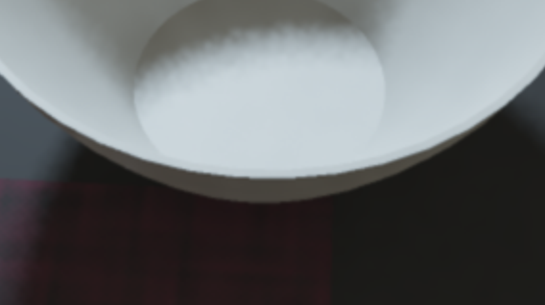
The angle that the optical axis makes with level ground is 57°.
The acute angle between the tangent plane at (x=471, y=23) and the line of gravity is 30°.
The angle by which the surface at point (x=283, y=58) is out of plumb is 90°.
